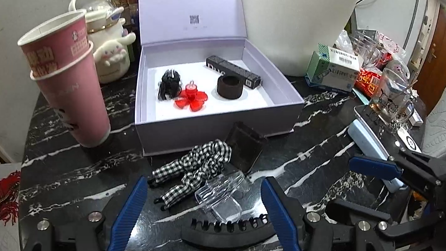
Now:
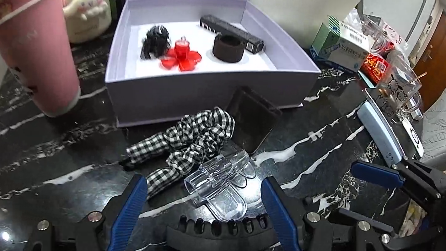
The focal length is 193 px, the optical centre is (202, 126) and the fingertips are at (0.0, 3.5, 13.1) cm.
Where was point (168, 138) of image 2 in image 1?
[182, 163]
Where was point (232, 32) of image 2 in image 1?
[233, 71]
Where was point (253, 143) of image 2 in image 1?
[248, 165]
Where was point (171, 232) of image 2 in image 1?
[184, 230]
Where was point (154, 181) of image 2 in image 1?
[173, 194]
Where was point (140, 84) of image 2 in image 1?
[160, 125]
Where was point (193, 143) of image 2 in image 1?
[200, 166]
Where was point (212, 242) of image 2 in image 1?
[214, 237]
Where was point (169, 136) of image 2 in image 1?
[183, 162]
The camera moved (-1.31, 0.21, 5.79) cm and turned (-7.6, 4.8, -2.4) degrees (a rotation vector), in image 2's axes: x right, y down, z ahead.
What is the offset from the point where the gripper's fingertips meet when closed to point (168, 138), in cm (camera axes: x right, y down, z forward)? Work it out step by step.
Same point in image 1: (182, 163)
Lens distortion: small
Corrected for the turn = (182, 163) rotated by (7.6, -4.8, 2.4) degrees = (165, 136)
Disparity in x = 165 − 168 = -3 px, too small to triangulate
Estimated depth ≈ 15.4 cm
Right of the camera = (x − centre x) × depth / focal length = (168 − 202) × 15.4 / 193 = -2.7 cm
Down from the camera = (y − centre y) × depth / focal length = (138 − 126) × 15.4 / 193 = 1.0 cm
From the fingertips = (right, down, depth) − fingertips = (-2.7, 1.0, 15.4) − (0.0, 3.5, 13.1) = (-2.7, -2.5, 2.3) cm
Is that point where the fingertips would close? no
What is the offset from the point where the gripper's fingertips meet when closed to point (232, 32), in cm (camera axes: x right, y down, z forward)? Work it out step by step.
Same point in image 1: (233, 71)
Lens distortion: too large to triangulate
Estimated depth ≈ 27.8 cm
Right of the camera ≈ 4.8 cm
Down from the camera ≈ -14.9 cm
From the fingertips = (right, down, depth) − fingertips = (4.8, -14.9, 27.8) − (0.0, 3.5, 13.1) = (4.8, -18.4, 14.7) cm
Is that point where the fingertips would close? no
